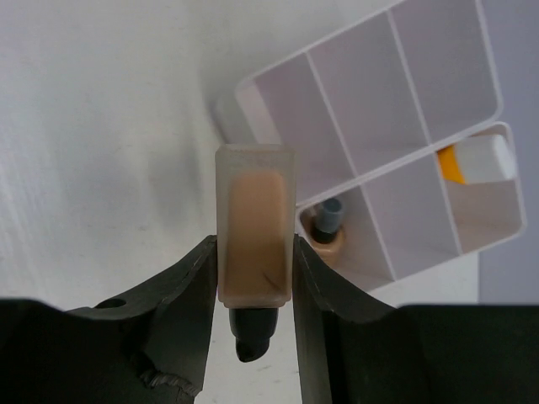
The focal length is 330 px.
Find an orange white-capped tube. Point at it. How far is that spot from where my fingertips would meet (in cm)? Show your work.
Where the fingertips would meet: at (255, 243), depth ≈ 14.9 cm
Orange white-capped tube: at (480, 159), depth ≈ 21.7 cm
Ahead = object depth - fingertip depth = 21.7 - 14.9 = 6.8 cm
Right of the fingertips ≈ 14.6 cm
Down from the fingertips ≈ -4.8 cm
Distance = sqrt(ahead^2 + right^2 + down^2) = sqrt(6.8^2 + 14.6^2 + (-4.8)^2) = 16.8 cm
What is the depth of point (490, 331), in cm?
3.2
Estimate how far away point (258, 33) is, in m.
0.284
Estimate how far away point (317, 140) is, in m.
0.248
